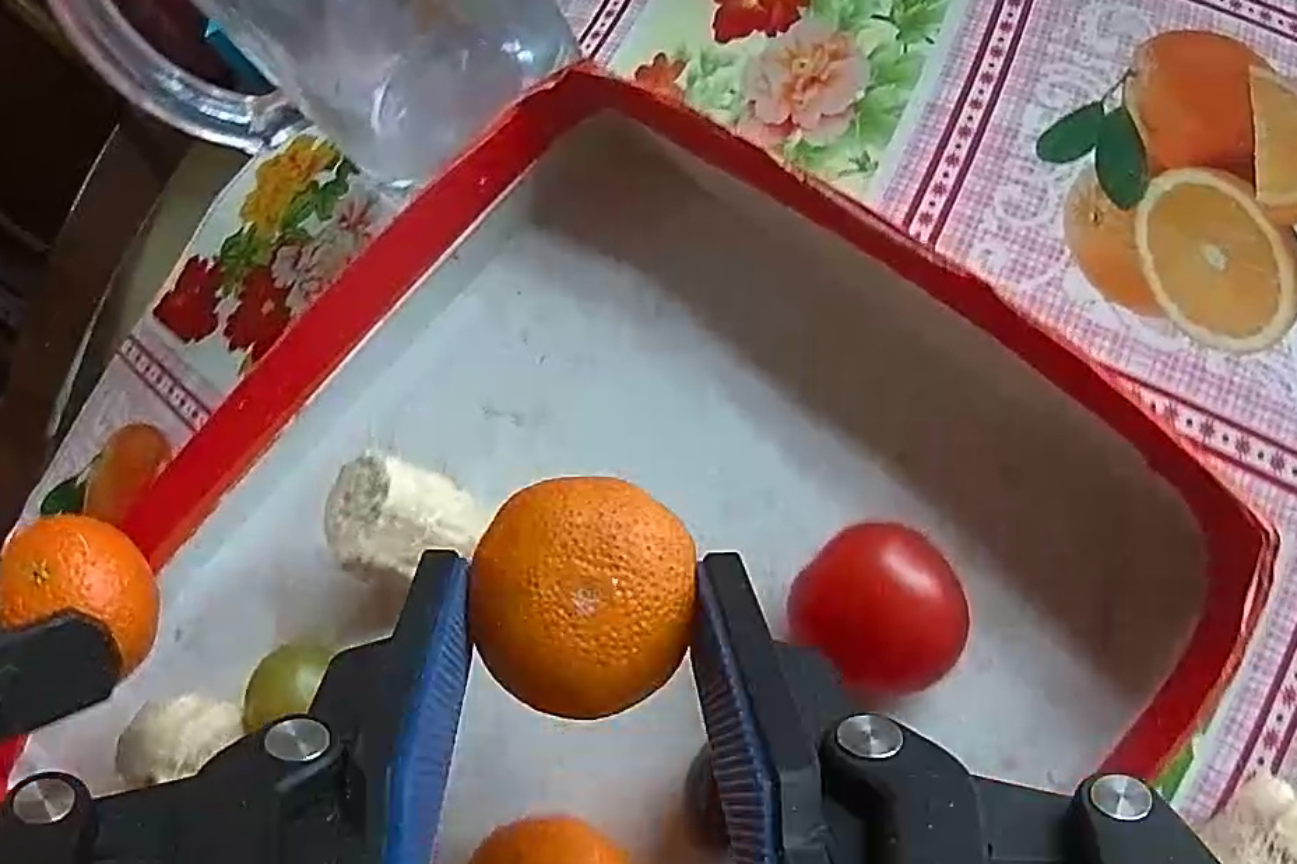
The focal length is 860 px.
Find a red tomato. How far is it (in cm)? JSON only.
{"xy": [874, 600], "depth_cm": 13.7}
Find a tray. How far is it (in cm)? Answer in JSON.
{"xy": [618, 291], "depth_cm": 21.7}
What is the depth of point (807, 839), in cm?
7.0
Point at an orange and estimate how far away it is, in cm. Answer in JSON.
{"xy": [579, 593], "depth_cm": 11.0}
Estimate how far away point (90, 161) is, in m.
1.056
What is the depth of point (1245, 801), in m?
0.113
